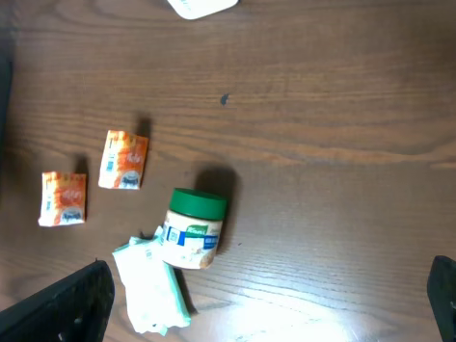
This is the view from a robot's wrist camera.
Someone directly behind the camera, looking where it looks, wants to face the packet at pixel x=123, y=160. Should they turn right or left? Left.
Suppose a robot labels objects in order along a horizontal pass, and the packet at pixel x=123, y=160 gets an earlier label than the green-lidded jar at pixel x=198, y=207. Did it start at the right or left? Left.
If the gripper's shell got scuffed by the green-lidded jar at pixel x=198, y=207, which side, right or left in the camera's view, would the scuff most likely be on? Left.
